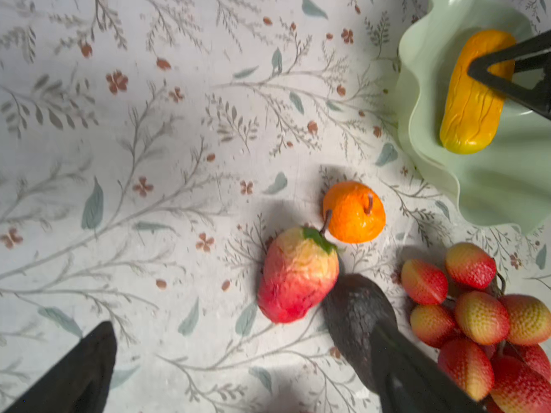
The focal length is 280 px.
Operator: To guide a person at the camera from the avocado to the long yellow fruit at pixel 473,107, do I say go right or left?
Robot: Right.
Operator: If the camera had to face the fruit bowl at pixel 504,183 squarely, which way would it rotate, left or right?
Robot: Right.
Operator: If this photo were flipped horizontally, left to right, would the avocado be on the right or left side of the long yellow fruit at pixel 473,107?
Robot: Right.
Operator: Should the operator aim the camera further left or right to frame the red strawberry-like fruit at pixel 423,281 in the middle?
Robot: Right.
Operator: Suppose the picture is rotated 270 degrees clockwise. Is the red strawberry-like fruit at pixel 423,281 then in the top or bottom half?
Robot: Top.
